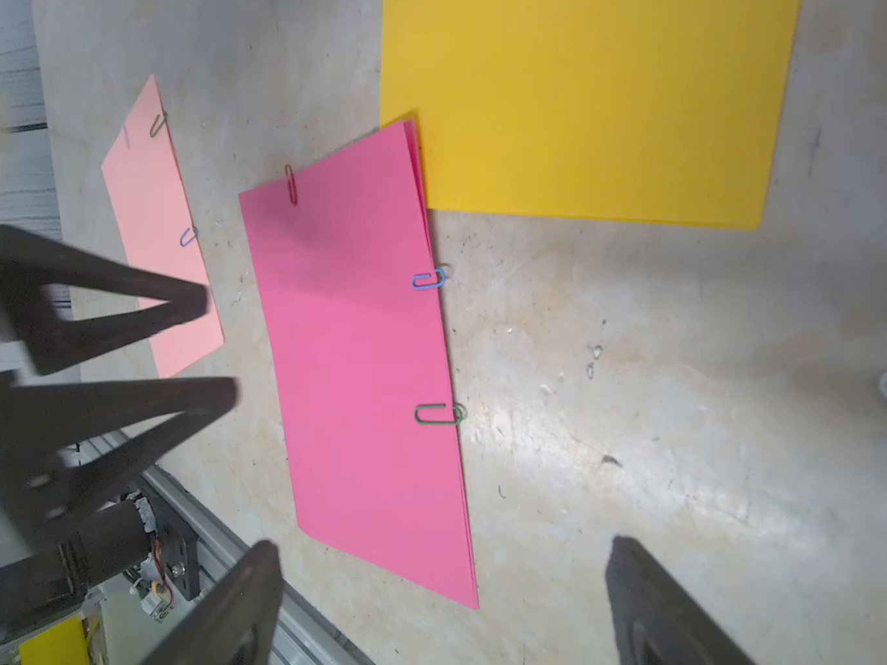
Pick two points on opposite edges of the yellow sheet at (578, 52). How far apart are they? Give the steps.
True span ≈ 14.4 cm
Opposite edges: (382, 49), (789, 57)
Span in the image = √((789 − 382)² + (57 − 49)²) = 407 px
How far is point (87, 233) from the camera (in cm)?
48.5
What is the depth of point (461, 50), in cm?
16.6
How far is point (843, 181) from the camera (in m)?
0.11
